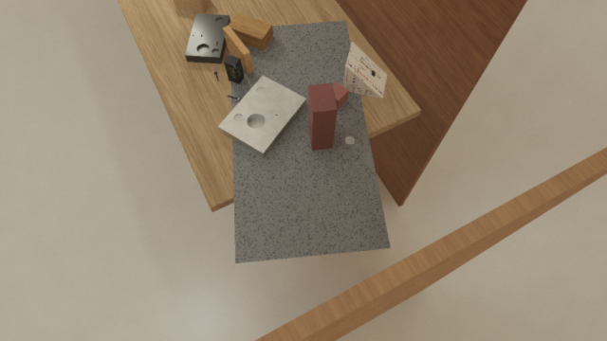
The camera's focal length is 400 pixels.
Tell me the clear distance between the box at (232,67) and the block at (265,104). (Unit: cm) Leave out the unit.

5

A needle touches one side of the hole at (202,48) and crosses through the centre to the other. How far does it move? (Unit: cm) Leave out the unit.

3

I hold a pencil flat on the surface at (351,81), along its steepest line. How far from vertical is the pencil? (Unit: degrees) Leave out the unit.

0

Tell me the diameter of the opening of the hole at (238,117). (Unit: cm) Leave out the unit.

2

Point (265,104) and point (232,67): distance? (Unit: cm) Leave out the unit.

13

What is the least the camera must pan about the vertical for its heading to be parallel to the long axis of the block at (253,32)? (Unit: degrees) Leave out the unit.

64

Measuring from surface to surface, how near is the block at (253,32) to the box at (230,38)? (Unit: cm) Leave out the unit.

2

